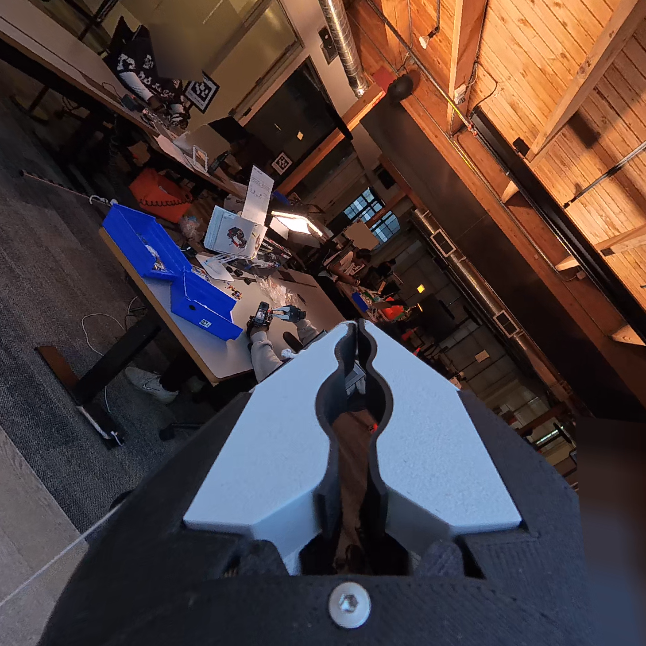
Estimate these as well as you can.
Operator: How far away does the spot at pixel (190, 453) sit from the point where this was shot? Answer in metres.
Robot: About 0.08 m.
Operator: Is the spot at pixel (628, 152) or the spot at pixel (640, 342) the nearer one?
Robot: The spot at pixel (628, 152).
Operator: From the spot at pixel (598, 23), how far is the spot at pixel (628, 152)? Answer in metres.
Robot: About 0.97 m.
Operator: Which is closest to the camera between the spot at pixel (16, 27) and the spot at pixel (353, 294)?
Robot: The spot at pixel (16, 27).
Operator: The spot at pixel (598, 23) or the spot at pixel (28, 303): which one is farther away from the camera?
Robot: The spot at pixel (598, 23).
